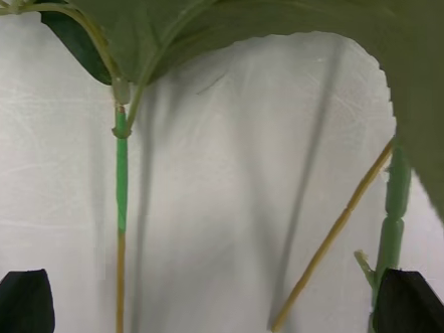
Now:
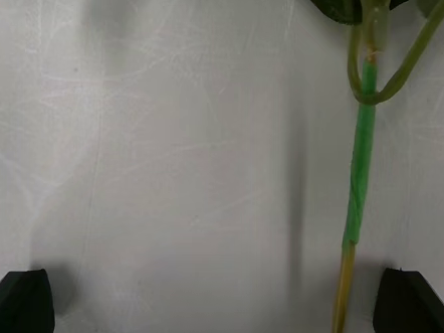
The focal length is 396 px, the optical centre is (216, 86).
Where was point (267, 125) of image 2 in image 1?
[77, 151]
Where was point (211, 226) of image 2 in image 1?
[38, 226]
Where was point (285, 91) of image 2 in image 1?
[89, 127]
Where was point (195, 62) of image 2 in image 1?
[23, 109]
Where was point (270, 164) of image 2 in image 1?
[80, 179]
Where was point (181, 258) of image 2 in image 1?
[16, 250]
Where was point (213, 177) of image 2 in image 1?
[38, 190]
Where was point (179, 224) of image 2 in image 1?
[14, 225]
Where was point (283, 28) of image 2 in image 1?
[86, 84]
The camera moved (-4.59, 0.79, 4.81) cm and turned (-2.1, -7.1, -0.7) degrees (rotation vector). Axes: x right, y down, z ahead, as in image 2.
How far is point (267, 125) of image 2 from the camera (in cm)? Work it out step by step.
In image 1: (77, 151)
Lens distortion: small
Without the rotation = (77, 151) rotated by (2.1, 7.1, 0.7) degrees = (130, 133)
Parallax in x = 130 - 267 = -137 px
Pixels from centre = 130 - 216 = -86 px
Depth = (focal length × move right - pixels from centre × move ahead) / parallax = (396 × (-4.59) - (-86) × 4.81) / (-137) = (-1817.64 - (-413.66)) / (-137) = -1403.98 / (-137) = 10.2 cm
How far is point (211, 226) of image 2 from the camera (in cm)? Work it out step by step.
In image 1: (38, 226)
Lens distortion: small
Without the rotation = (38, 226) rotated by (2.1, 7.1, 0.7) degrees = (94, 202)
Parallax in x = 94 - 211 = -117 px
Pixels from centre = 94 - 216 = -122 px
Depth = (focal length × move right - pixels from centre × move ahead) / parallax = (396 × (-4.59) - (-122) × 4.81) / (-117) = (-1817.64 - (-586.82)) / (-117) = -1230.82 / (-117) = 10.5 cm
